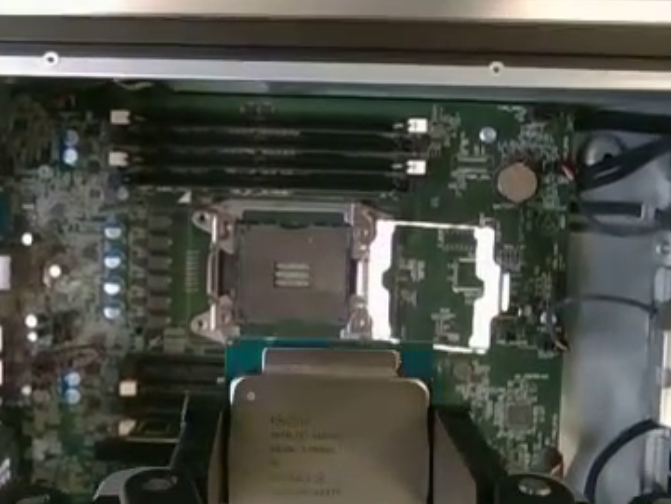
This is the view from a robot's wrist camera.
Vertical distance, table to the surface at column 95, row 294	21 millimeters
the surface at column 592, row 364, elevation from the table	0 millimeters
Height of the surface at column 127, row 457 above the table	25 millimeters
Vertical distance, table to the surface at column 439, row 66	169 millimeters
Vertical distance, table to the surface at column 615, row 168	0 millimeters
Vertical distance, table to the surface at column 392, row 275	20 millimeters
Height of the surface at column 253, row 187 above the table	20 millimeters
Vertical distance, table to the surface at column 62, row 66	169 millimeters
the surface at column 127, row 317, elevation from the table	20 millimeters
